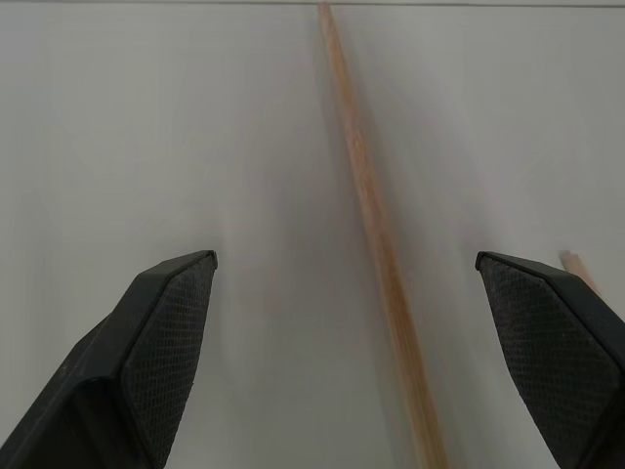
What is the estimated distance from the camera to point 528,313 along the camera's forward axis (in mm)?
79

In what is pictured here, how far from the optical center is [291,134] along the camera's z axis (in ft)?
0.411

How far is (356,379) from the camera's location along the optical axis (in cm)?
9.8

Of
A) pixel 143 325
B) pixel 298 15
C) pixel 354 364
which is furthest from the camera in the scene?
pixel 298 15

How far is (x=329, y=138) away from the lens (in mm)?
126

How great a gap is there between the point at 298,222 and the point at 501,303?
5.8cm

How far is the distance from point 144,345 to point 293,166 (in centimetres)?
7.4

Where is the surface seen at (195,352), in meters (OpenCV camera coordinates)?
(-0.025, 0.025, 0.084)

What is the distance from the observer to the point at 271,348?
0.332 ft

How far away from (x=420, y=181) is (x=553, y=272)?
0.054 m

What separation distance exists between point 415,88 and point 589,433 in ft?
0.373

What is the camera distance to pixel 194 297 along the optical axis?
86 mm

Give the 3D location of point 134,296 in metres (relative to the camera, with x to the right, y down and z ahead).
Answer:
(-0.031, 0.010, 0.068)

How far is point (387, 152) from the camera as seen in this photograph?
0.412 ft

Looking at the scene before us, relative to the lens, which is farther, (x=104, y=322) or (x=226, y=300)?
(x=226, y=300)

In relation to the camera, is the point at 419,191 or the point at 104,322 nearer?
the point at 104,322

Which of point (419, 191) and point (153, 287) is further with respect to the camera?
point (419, 191)

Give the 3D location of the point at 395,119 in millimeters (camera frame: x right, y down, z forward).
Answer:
(28, -40, 131)

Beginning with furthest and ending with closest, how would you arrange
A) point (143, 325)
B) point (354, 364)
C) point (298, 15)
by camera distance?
point (298, 15)
point (354, 364)
point (143, 325)

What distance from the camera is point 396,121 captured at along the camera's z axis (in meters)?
0.131

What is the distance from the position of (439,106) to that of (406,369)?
9.1cm

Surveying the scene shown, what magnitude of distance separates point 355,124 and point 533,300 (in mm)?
77

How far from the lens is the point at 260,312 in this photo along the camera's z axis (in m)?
0.105
